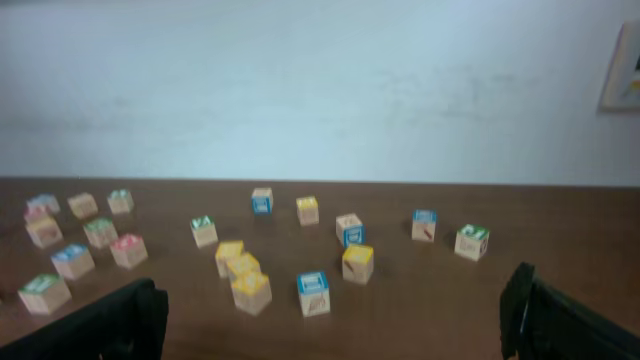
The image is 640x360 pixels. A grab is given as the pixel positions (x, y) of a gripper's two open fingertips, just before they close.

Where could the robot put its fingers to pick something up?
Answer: [[289, 304], [336, 296]]

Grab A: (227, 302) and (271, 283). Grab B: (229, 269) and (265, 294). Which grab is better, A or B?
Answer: A

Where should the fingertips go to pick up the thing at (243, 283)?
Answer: [[223, 288], [265, 271]]

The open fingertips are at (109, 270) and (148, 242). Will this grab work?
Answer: Yes

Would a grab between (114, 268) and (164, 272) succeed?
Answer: No

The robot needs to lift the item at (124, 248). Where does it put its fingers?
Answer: [[106, 264], [153, 247]]

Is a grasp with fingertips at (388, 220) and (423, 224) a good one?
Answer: No

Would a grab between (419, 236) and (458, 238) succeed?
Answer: No

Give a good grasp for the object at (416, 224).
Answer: [[405, 227], [442, 232]]

